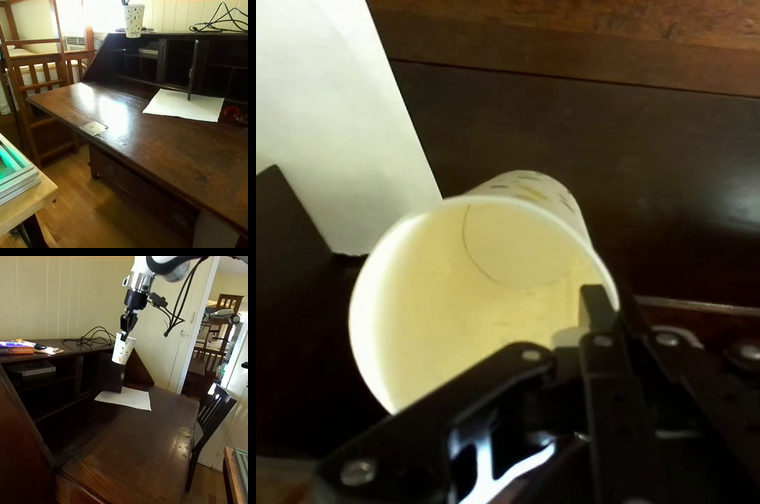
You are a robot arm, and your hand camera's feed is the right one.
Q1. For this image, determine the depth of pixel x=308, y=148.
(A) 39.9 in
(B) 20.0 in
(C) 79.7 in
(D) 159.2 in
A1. (B)

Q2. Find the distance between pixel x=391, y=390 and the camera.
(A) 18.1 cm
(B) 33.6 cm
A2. (A)

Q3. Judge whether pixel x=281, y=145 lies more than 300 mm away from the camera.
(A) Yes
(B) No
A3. (A)

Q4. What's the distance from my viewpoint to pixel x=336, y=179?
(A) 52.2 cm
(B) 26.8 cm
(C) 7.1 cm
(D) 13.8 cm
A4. (A)

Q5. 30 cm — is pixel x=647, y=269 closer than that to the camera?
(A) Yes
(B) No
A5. (B)

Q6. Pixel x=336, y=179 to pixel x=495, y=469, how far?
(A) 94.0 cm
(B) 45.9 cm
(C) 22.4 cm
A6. (B)

